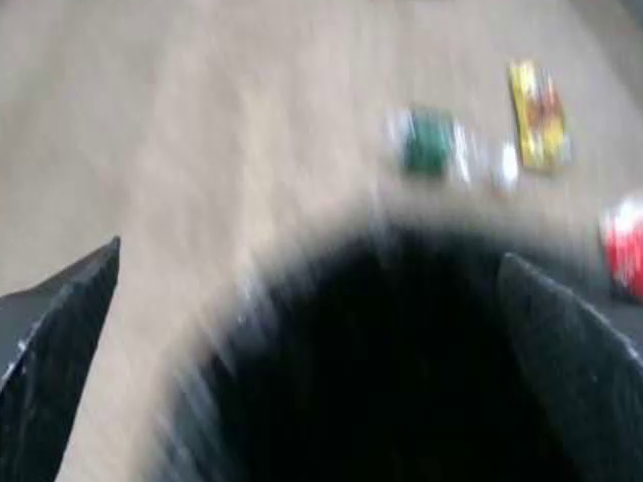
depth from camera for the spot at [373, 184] 70.1 centimetres, roughly.
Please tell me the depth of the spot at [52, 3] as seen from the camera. Around 85.8 centimetres.
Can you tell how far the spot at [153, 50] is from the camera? Somewhere near 81.4 centimetres.
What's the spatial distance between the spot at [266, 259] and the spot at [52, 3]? 59.8 centimetres
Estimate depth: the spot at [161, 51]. 81.6 centimetres.
